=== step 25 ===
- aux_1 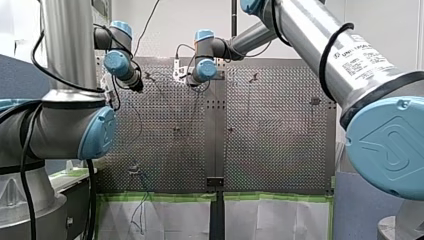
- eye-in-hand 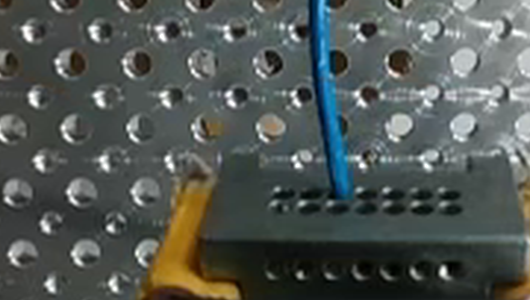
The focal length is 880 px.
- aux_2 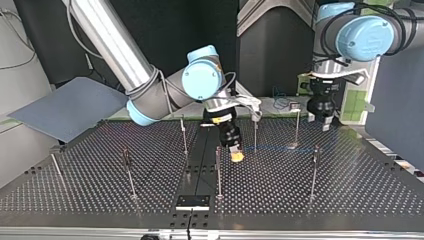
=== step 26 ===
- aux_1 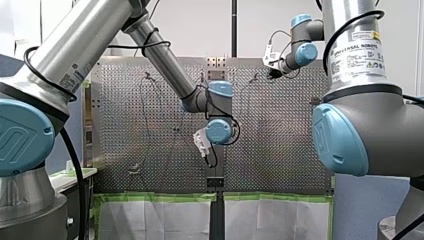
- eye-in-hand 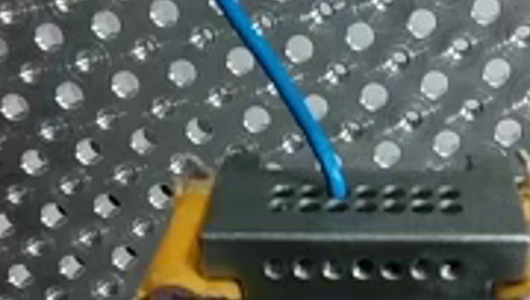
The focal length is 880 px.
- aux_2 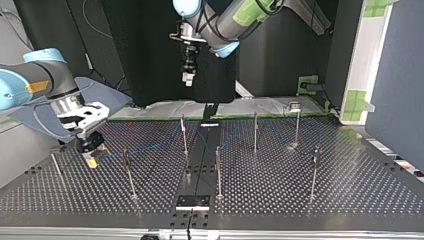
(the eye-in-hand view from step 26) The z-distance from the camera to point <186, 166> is 321 mm.
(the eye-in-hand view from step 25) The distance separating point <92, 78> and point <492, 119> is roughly 130 mm.
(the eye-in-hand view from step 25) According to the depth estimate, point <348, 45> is 282 mm from the camera.
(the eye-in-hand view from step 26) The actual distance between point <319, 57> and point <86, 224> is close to 103 mm.
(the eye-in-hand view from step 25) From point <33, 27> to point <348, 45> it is 100 mm.
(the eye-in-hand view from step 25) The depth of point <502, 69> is 276 mm.
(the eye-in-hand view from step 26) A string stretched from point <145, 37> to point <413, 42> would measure 91 mm.
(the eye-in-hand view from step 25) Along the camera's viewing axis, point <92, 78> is 295 mm out.
